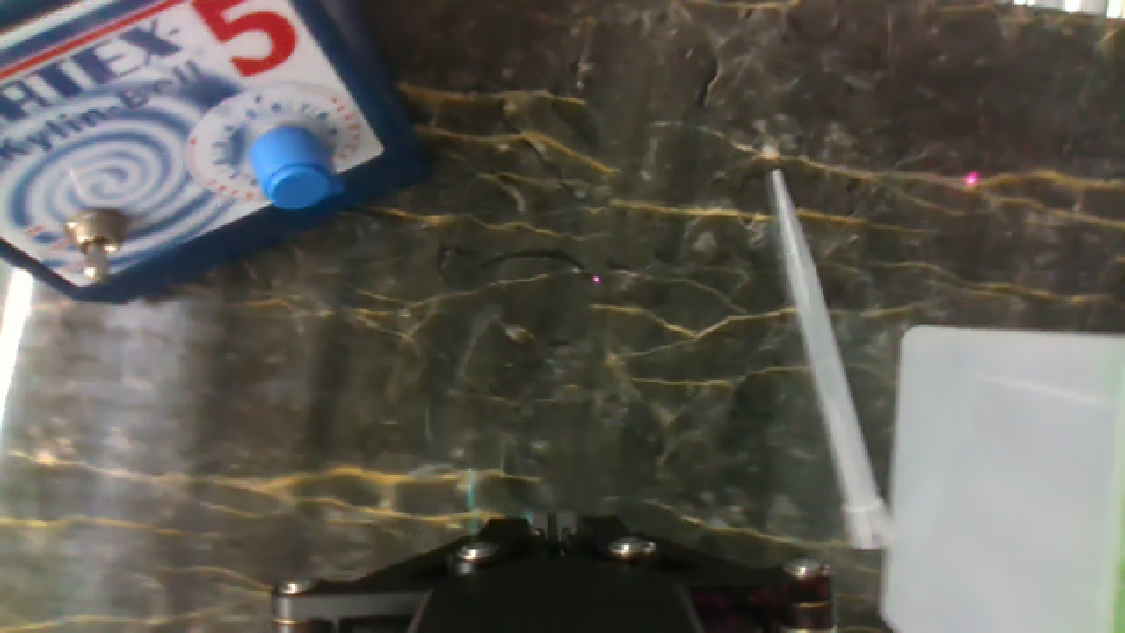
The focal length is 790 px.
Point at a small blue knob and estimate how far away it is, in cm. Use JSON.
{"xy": [290, 159], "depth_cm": 22.6}
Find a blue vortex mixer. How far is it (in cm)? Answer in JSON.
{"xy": [204, 125], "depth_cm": 21.9}
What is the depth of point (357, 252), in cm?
28.8
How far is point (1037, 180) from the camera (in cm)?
30.9
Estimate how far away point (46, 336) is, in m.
0.281
